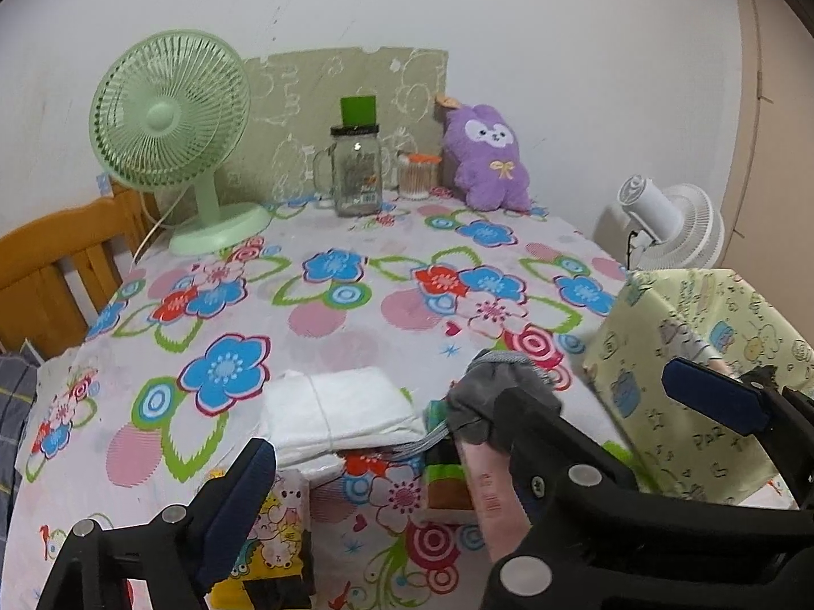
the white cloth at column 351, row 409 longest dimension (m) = 0.085
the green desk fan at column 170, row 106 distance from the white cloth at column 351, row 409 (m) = 0.390
